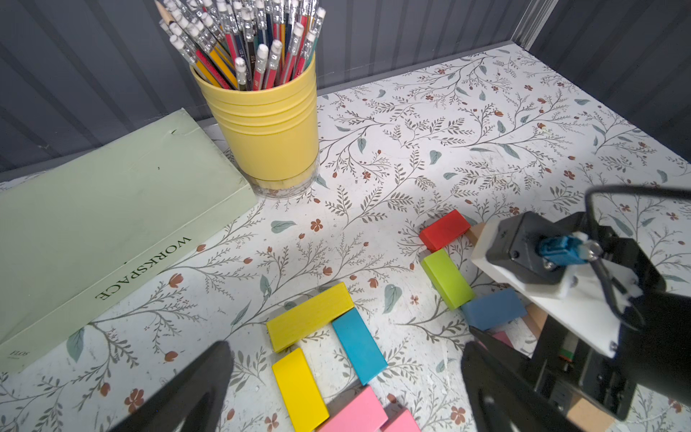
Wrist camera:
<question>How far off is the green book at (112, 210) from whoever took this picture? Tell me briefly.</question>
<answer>About 10.8 inches from the camera.</answer>
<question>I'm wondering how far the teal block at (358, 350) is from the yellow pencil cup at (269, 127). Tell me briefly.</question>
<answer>Roughly 8.7 inches.</answer>
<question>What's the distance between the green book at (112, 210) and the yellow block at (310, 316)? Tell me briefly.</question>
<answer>Somewhere around 9.9 inches.</answer>
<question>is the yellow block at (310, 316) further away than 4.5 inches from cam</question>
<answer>yes</answer>
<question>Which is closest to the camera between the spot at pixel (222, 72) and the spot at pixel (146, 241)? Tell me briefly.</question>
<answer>The spot at pixel (222, 72).</answer>
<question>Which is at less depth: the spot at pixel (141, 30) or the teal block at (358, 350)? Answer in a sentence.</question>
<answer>I'd say the teal block at (358, 350).</answer>
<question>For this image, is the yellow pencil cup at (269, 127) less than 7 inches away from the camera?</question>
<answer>no</answer>
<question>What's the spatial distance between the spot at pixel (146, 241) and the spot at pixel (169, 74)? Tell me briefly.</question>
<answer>Just about 10.3 inches.</answer>
